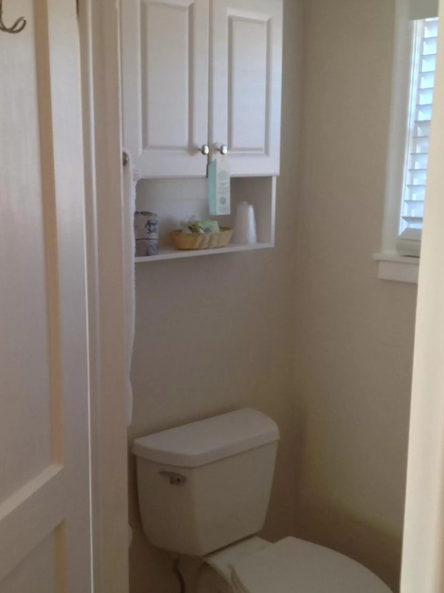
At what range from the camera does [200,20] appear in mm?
1798

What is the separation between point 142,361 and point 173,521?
0.48 metres

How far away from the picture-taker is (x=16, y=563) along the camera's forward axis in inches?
40.4

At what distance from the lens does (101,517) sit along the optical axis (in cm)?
139

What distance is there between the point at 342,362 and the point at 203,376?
1.63 ft

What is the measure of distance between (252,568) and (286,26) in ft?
5.48

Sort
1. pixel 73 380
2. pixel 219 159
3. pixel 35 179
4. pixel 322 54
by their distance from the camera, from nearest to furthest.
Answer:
pixel 35 179 → pixel 73 380 → pixel 219 159 → pixel 322 54

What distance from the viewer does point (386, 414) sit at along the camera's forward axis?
7.35ft

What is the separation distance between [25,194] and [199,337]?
1.24 m

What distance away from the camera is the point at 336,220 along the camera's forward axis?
230 centimetres

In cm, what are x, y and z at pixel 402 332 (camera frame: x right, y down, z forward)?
(57, 11, 217)

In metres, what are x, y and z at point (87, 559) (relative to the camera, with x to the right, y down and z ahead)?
(-0.26, 0.51, 1.31)

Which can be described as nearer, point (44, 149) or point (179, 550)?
point (44, 149)

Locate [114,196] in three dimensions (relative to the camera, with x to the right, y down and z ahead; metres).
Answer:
(-0.21, -0.19, 1.31)

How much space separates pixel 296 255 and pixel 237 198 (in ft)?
1.18

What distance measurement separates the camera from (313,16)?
88.2 inches

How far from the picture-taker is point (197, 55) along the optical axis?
5.96 ft

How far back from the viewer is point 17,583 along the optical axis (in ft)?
3.43

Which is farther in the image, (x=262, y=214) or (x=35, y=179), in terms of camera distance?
(x=262, y=214)

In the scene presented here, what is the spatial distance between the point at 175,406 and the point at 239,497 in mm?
338

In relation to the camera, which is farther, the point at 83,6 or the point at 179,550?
the point at 179,550

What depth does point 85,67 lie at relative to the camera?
120 cm

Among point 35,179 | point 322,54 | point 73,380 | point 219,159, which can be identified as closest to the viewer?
point 35,179
